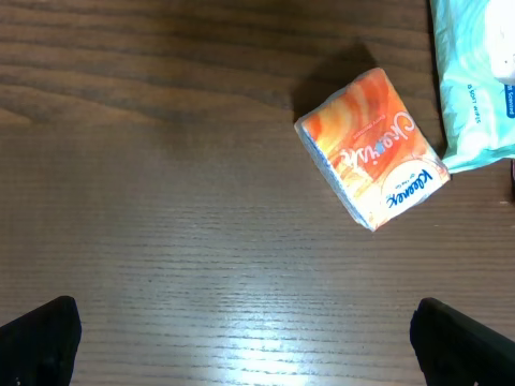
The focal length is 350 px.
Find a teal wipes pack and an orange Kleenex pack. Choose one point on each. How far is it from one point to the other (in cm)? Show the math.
Teal wipes pack: pixel (505, 119), depth ≈ 17.9 cm
Orange Kleenex pack: pixel (382, 167), depth ≈ 18.1 cm
Offset across the image ≈ 6.9 cm
Depth offset = 18.1 - 17.9 = 0.2 cm
Straight-line distance = sqrt(offset across the image^2 + depth offset^2) = sqrt(6.9^2 + 0.2^2) = 6.9 cm
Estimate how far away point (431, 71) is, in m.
0.205
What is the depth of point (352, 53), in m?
0.203
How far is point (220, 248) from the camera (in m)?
0.218
